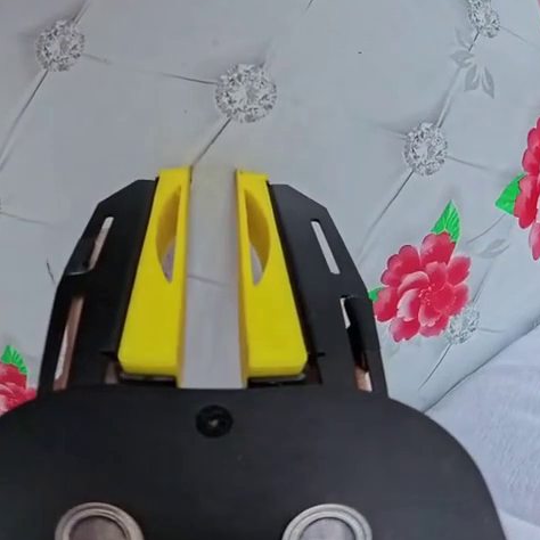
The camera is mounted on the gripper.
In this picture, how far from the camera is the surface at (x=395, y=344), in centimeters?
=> 21.2cm or so.
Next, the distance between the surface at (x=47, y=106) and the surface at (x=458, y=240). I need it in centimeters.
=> About 26.2cm, straight-line.
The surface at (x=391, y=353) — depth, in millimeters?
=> 214mm from the camera.
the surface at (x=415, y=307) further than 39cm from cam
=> No.
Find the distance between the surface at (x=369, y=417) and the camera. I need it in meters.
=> 0.060m, roughly.
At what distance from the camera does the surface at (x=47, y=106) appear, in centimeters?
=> I'd say 12.9cm.
